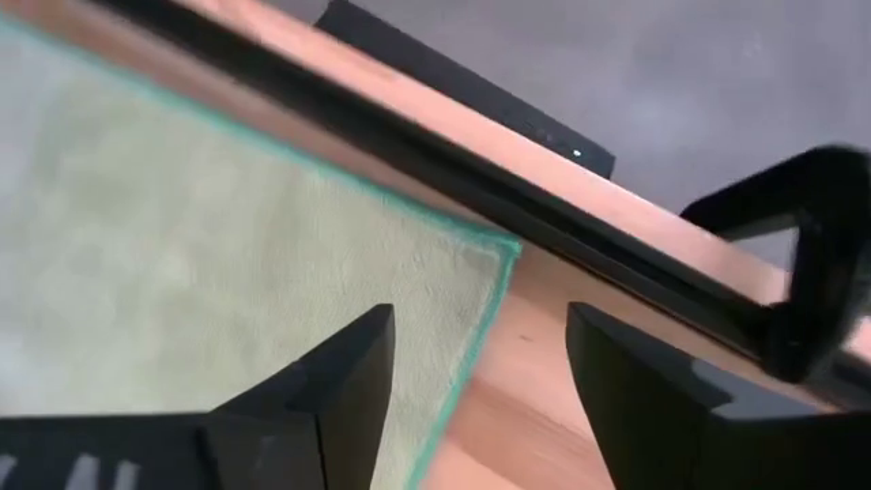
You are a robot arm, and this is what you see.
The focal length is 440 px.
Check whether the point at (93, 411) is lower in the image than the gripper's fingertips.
Yes.
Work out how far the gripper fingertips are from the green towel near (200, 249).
17.1 cm.
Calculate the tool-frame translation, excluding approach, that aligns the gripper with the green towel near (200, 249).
13.1 cm left, 2.2 cm down.
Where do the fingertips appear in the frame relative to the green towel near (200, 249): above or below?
Below.
